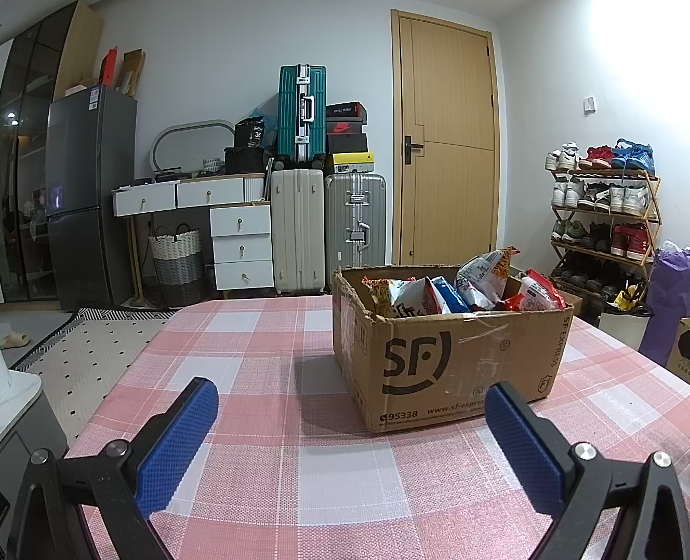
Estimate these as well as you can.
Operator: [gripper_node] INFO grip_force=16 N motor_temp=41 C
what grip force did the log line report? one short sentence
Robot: The log reported a grip force of 16 N.
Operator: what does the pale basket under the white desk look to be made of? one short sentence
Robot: It looks like a woven, wicker-like material.
Operator: how far away is the brown cardboard box at column 451, row 363 from the spot at column 424, row 137
Robot: ~270.5cm
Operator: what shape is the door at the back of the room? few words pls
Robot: Tall upright rectangle
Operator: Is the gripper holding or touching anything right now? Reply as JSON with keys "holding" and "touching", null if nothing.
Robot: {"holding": null, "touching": null}
Operator: Which is the more distant of the spot at column 376, row 89 and the brown cardboard box at column 451, row 363?
Robot: the spot at column 376, row 89
